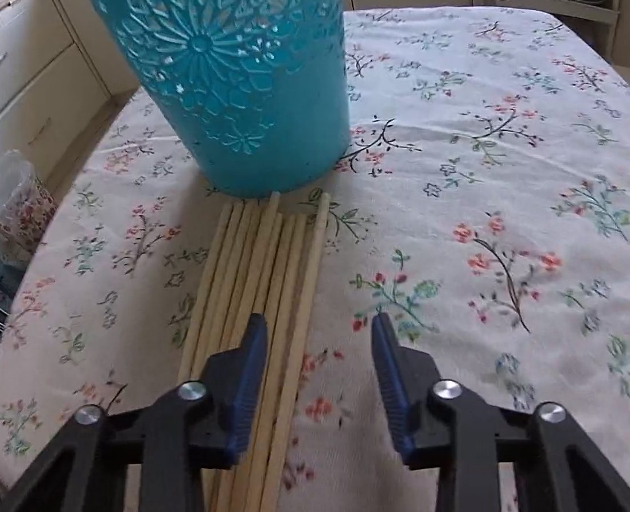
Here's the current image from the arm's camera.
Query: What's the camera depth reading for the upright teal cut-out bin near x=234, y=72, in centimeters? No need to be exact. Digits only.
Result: 13
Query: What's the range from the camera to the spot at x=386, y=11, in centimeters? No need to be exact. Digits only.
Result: 32
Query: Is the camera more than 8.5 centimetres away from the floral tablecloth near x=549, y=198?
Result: yes
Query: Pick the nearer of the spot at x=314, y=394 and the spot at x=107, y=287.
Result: spot at x=314, y=394
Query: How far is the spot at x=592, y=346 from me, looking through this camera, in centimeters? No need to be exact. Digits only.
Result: 11
